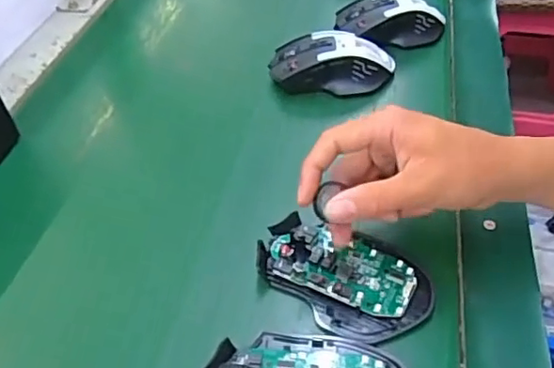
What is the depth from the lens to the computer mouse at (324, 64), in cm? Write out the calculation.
Opposite edges: (270, 60), (395, 67)
Real span across the view ~ 12.0 cm
Span in pixels = sqrt((395 - 270)**2 + (67 - 60)**2) = 125 px
Focal length ~ 580 px
Distance from the camera = focal length * real span / span in pixels = 580 * 12.0 / 125 = 55.7 cm
